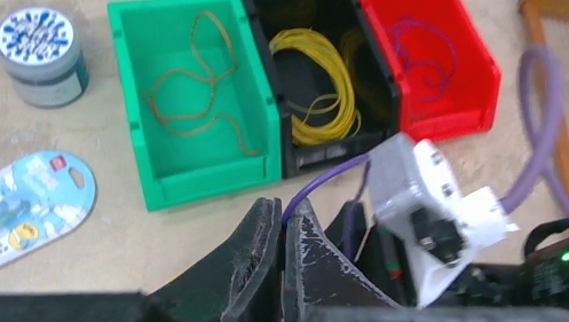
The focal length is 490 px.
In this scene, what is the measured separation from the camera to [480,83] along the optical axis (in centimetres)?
51.0

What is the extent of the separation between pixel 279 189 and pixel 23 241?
0.22m

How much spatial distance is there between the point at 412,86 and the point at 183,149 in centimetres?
26.7

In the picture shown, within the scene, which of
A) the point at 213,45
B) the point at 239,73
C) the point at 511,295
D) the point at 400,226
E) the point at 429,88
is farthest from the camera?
the point at 429,88

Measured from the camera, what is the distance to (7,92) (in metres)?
0.47

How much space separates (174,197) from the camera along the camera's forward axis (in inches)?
16.68

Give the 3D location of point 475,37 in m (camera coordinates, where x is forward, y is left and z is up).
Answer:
(0.503, -0.203, 0.131)

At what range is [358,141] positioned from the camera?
1.533 ft

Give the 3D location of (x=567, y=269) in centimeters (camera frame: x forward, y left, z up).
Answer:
(21.8, -12.8, -4.9)

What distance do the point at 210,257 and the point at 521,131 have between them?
1.812 feet

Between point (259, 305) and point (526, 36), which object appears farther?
point (526, 36)

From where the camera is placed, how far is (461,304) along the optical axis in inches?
10.57

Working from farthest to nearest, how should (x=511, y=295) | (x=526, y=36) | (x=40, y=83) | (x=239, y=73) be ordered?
(x=526, y=36) > (x=239, y=73) > (x=40, y=83) > (x=511, y=295)

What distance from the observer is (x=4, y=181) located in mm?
433

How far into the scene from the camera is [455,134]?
50.9cm

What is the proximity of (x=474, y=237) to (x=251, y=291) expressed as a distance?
152 millimetres

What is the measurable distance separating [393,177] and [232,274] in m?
0.15

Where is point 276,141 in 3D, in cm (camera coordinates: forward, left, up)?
(43.2, 0.6, 1.8)

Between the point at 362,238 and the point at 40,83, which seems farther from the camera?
the point at 40,83

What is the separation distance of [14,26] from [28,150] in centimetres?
10.8

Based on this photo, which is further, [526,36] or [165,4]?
[526,36]

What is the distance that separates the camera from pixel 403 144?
0.23m

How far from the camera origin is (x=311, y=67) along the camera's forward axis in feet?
1.76
